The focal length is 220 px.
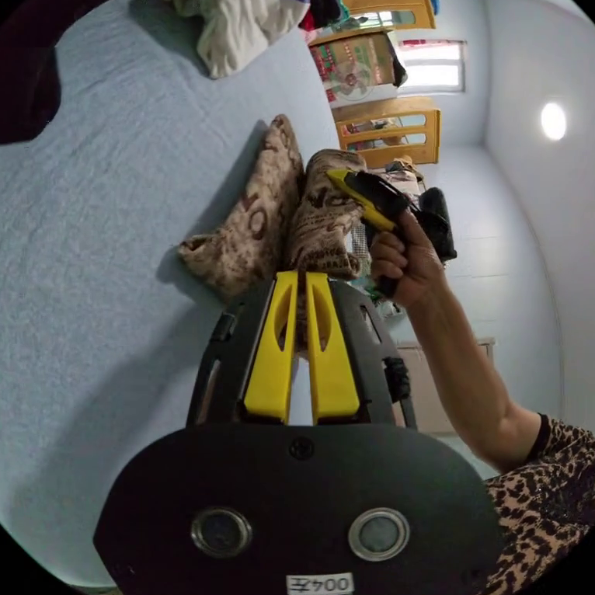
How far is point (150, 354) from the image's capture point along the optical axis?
0.542 feet

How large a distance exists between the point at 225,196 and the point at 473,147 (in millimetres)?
4807

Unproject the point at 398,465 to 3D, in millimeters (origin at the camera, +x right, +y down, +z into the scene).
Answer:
(26, 44, 44)

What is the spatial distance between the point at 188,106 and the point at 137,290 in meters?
0.216

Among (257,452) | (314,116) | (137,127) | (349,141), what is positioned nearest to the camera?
(257,452)

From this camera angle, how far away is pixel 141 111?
12.6 centimetres

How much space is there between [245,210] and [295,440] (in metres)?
0.243

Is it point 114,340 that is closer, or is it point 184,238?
point 114,340

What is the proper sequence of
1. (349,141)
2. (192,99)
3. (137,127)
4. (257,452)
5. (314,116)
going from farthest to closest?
(349,141)
(314,116)
(192,99)
(137,127)
(257,452)

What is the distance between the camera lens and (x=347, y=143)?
2.975 metres

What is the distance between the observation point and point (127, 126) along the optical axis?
0.392 ft

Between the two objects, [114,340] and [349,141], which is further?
[349,141]

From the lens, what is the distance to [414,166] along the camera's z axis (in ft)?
8.830

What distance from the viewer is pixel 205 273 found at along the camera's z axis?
0.677ft

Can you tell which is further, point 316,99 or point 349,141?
point 349,141

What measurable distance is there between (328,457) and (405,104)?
4.072 meters

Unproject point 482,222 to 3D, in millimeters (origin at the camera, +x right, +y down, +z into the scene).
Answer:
(2665, -1013, 2340)

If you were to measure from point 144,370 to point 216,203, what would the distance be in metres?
0.199

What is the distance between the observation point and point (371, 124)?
9.201 feet

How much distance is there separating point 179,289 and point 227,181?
0.159m

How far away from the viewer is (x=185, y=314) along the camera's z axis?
0.203 meters

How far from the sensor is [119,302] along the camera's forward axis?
0.462 feet

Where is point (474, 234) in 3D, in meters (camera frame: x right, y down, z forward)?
(2.462, -0.816, 2.368)
